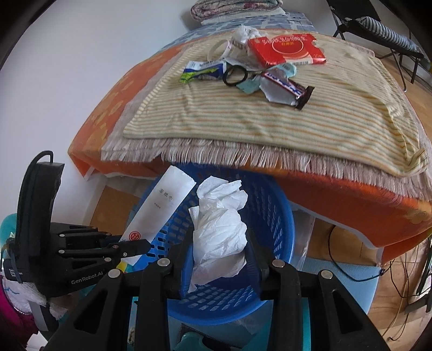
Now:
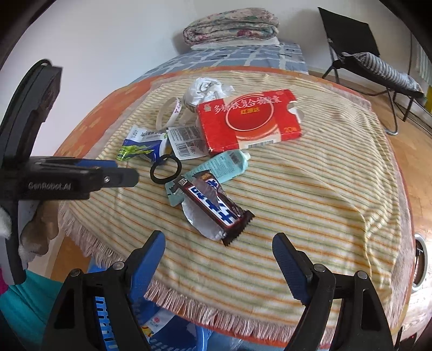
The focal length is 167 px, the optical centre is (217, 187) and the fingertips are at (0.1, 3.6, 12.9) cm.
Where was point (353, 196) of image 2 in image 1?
[373, 93]
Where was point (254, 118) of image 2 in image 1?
[291, 48]
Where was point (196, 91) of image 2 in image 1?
[243, 33]
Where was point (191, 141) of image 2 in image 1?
[247, 63]
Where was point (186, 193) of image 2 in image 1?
[264, 76]
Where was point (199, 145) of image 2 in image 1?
[254, 66]
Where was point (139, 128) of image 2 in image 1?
[196, 62]
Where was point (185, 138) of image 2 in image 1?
[241, 62]
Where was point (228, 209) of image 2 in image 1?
[295, 87]
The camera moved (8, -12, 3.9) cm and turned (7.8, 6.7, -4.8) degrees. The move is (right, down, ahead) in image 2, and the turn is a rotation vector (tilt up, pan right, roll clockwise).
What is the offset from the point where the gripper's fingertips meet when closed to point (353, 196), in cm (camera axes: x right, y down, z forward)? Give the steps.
Match in image 1: (373, 93)
Lens distortion: too large to triangulate
Estimated depth ≈ 15.5 cm
Right of the camera ≈ 17.0 cm
Down from the camera ≈ 1.0 cm
From the fingertips = (right, down, depth) − fingertips = (17.0, 1.0, 15.5) − (0.1, 3.6, 12.9) = (16.9, -2.6, 2.6) cm
Between the fingers? no
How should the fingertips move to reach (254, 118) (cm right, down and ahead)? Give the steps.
Match in image 1: (291, 48)
Lens distortion: too large to triangulate
Estimated depth ≈ 20.5 cm
Right of the camera ≈ 5.0 cm
Down from the camera ≈ -9.2 cm
From the fingertips = (right, down, depth) − fingertips = (5.0, -9.2, 20.5) − (0.1, 3.6, 12.9) = (4.9, -12.8, 7.6) cm
Between the fingers? no
